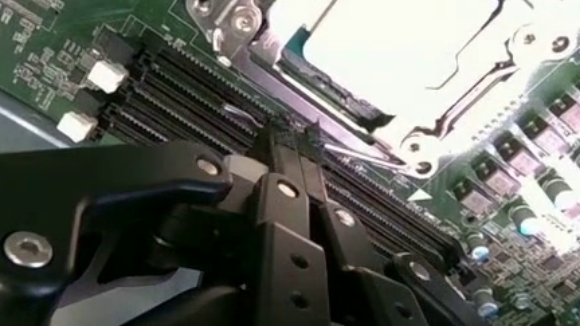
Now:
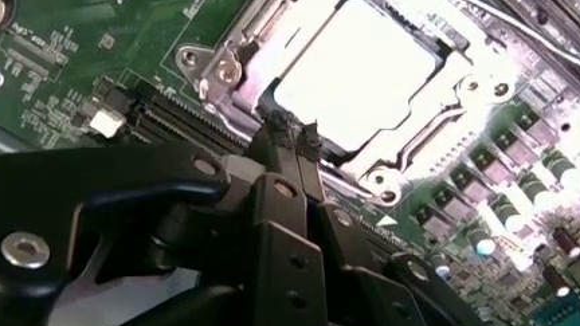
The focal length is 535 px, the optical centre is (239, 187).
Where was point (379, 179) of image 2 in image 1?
[414, 147]
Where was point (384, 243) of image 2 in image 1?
[416, 220]
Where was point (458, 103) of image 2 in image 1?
[510, 60]
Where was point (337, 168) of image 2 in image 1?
[369, 133]
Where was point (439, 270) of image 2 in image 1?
[476, 251]
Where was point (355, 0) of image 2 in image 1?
out of view
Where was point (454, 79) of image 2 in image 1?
[508, 31]
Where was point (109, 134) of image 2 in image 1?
[110, 90]
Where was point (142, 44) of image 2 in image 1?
out of view
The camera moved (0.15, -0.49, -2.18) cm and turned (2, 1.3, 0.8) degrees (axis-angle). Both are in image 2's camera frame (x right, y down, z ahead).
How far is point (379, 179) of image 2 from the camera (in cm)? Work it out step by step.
In image 1: (414, 147)
Lens distortion: small
Corrected for the turn = (414, 147) rotated by (-2, -1.3, -0.8) degrees = (400, 164)
Disparity in x = 400 − 379 = 21 px
Pixels from centre = 400 − 239 = 161 px
Depth = (focal length × move right − pixels from centre × move ahead) / disparity = (535 × 0.15 − 161 × (-2.18)) / 21 = (80.25 − (-350.98)) / 21 = 431.23 / 21 = 20.5 cm
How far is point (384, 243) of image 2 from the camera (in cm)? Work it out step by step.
In image 1: (416, 220)
Lens distortion: small
Corrected for the turn = (416, 220) rotated by (-2, -1.3, -0.8) degrees = (404, 236)
Disparity in x = 404 − 384 = 20 px
Pixels from centre = 404 − 239 = 165 px
Depth = (focal length × move right − pixels from centre × move ahead) / disparity = (535 × 0.15 − 165 × (-2.18)) / 20 = (80.25 − (-359.7)) / 20 = 439.95 / 20 = 22.0 cm
